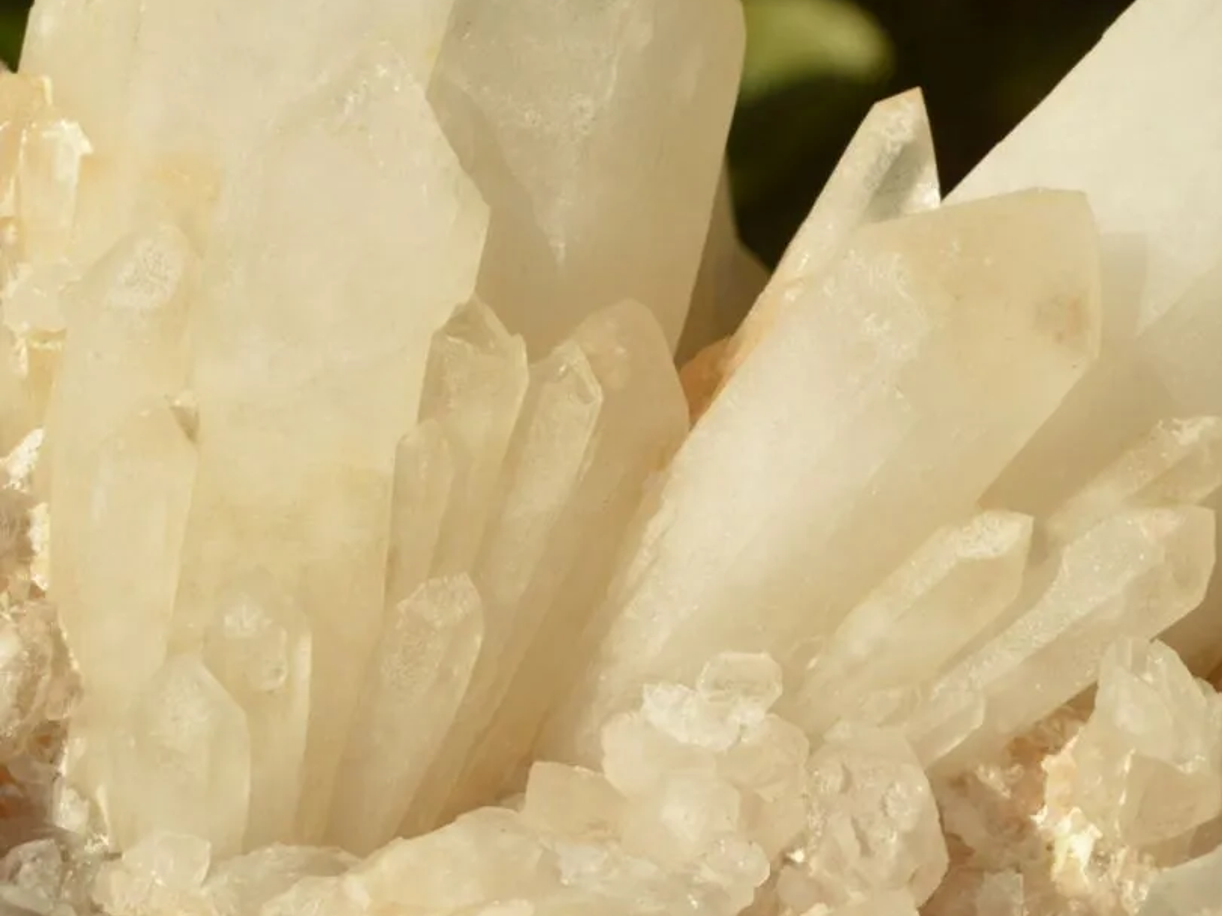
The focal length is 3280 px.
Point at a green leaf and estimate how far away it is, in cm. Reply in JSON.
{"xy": [806, 36], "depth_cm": 46.1}
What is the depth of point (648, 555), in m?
0.247
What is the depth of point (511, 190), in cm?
24.7
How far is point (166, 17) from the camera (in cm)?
25.3
